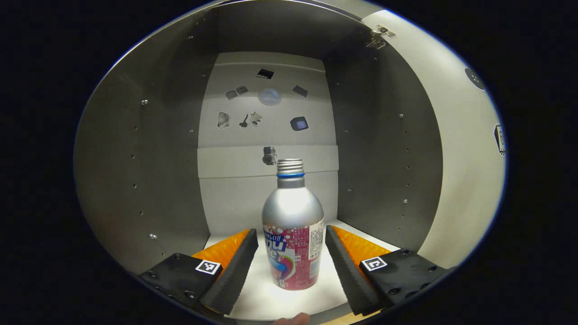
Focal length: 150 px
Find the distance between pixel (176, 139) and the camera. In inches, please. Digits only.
7
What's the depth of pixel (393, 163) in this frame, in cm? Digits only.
22
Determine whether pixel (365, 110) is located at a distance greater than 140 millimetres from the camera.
yes
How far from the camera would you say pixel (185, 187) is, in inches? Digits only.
8
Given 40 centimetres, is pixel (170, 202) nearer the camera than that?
yes
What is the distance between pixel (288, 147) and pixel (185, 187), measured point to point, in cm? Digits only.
25
